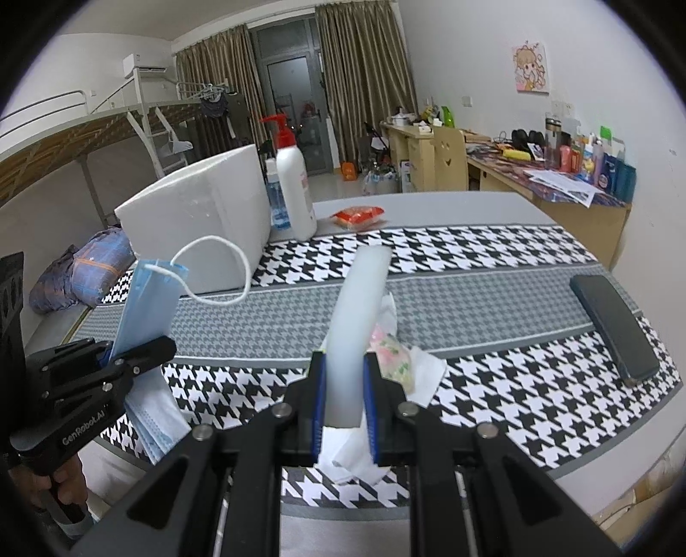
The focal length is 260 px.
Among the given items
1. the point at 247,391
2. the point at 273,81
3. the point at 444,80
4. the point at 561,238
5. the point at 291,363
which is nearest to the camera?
the point at 247,391

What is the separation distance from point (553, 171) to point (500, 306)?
0.884 metres

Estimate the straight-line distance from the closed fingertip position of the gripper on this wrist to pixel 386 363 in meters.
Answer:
0.057

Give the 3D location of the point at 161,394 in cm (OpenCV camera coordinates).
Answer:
(-12.4, 7.0, 13.8)

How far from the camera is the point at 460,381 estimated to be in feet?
0.604

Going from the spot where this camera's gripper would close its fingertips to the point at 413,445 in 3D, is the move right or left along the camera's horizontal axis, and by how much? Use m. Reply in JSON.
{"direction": "right", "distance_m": 0.019}

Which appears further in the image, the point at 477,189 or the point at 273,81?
the point at 273,81

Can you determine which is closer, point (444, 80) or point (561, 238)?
point (561, 238)

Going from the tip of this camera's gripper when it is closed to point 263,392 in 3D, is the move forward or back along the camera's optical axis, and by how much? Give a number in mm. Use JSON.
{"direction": "forward", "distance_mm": 73}

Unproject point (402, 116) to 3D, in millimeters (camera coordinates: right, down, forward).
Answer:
(630, -1865, 2290)

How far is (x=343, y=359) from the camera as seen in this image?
0.381 feet

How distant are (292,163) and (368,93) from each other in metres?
3.559

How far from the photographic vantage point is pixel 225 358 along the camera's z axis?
0.235 m

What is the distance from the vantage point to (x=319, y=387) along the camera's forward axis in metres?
0.090

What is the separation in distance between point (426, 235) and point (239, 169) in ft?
0.915

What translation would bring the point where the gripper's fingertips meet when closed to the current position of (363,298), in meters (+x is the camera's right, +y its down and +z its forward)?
(0.009, -0.033, 0.001)

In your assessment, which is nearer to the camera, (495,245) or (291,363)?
(291,363)

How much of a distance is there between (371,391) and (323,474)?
0.355ft

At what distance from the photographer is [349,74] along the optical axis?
8.647 feet

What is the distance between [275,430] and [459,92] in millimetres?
2573

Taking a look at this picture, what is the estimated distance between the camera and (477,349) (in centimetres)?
20.4

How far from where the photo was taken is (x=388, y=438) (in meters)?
0.067

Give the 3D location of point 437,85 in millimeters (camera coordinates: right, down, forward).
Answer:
(988, -2169, 1993)

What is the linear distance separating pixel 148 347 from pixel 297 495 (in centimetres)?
14.0

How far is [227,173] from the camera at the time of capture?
0.269 meters

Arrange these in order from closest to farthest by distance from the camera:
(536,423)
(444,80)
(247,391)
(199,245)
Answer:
(536,423) → (247,391) → (199,245) → (444,80)

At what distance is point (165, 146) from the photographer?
1.509m
